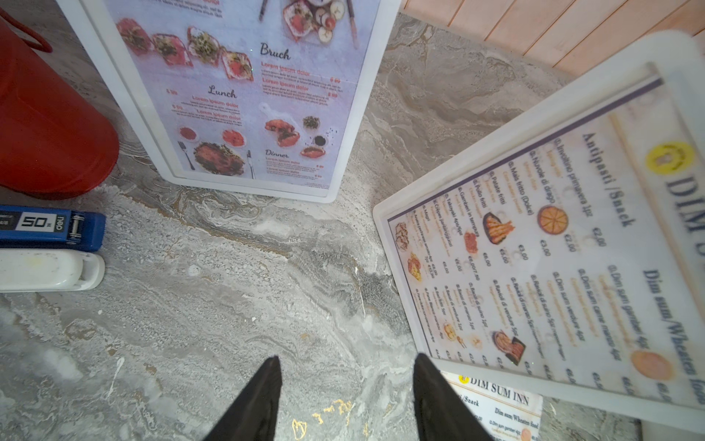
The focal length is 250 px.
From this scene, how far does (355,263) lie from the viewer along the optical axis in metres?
0.268

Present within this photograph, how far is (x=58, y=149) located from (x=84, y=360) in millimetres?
158

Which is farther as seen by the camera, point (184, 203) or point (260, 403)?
point (184, 203)

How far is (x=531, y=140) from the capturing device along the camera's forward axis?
15.1cm

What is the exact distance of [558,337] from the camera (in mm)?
157

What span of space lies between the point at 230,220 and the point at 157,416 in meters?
0.164

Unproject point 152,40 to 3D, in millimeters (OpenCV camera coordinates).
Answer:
(-108, -96, 138)

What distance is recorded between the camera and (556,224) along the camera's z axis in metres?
0.148

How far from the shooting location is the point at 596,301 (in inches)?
5.46

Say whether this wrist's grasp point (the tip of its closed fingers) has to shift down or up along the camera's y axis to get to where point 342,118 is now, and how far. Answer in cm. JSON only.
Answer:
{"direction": "up", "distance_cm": 12.3}

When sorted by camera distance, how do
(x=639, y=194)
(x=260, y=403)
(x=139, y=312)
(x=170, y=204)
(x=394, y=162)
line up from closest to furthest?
(x=260, y=403) → (x=639, y=194) → (x=139, y=312) → (x=170, y=204) → (x=394, y=162)

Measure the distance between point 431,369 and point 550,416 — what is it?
33.1cm

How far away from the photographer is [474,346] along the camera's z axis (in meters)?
0.207

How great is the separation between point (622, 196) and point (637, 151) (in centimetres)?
2.0

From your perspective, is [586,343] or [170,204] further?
[170,204]

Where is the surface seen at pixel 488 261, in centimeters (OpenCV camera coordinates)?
(10.7, 2.5, 18.5)

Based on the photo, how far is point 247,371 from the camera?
0.226 m

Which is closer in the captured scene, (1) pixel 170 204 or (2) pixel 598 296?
(2) pixel 598 296

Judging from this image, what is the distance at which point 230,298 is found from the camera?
0.768 feet

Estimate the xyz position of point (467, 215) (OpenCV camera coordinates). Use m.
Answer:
(0.094, -0.007, 0.192)

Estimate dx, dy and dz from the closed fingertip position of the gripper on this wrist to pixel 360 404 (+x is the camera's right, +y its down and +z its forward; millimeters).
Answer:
(13, 113, 146)

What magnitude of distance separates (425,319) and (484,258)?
0.299 ft

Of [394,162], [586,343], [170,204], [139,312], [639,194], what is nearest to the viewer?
[639,194]

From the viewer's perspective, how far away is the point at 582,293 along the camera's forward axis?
0.143 m

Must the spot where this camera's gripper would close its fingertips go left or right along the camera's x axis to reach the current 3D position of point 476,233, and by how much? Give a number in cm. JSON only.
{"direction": "right", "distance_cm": 9.9}

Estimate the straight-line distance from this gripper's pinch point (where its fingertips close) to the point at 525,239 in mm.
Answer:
142
